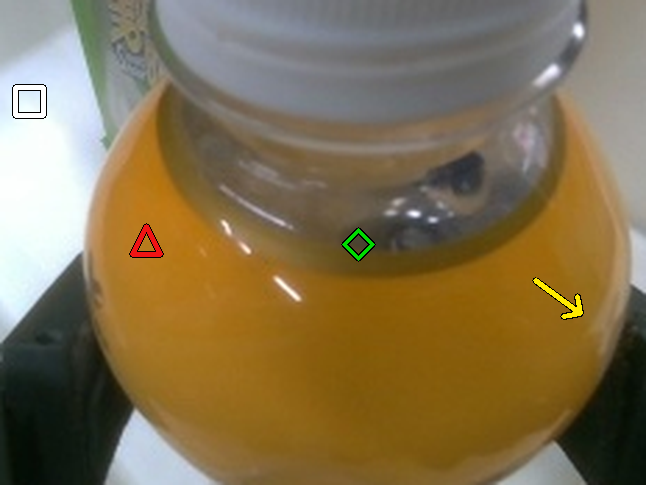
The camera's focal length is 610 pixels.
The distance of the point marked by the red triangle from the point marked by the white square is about 229 mm.
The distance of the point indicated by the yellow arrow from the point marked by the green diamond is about 27 mm.
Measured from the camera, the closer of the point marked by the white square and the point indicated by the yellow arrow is the point indicated by the yellow arrow.
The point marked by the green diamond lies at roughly 60 mm from the camera.
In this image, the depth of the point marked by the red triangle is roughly 64 mm.
